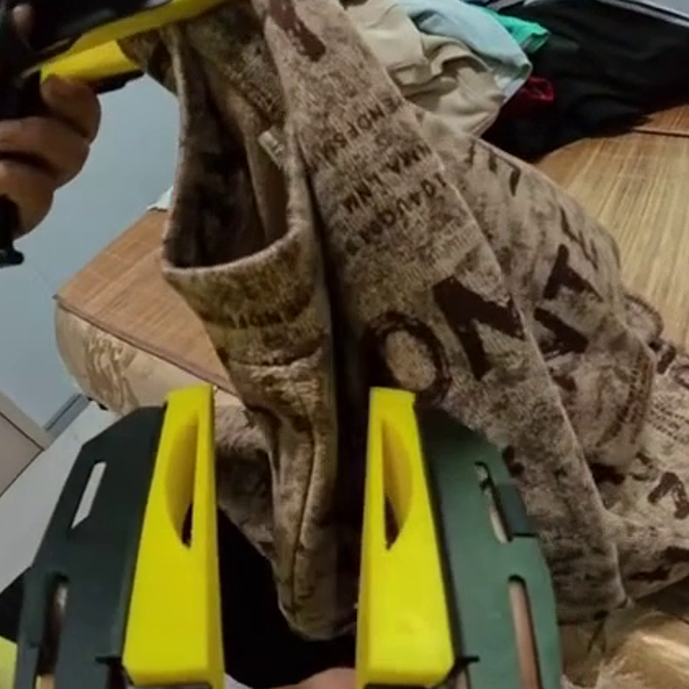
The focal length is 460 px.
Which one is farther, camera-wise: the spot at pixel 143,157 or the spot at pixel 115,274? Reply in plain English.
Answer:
Looks like the spot at pixel 143,157.
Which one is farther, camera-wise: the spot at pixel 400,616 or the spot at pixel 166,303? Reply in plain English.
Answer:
Looks like the spot at pixel 166,303.
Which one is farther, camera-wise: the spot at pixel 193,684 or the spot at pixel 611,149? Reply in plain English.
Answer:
Looks like the spot at pixel 611,149.
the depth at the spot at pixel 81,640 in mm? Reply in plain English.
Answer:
53 mm.
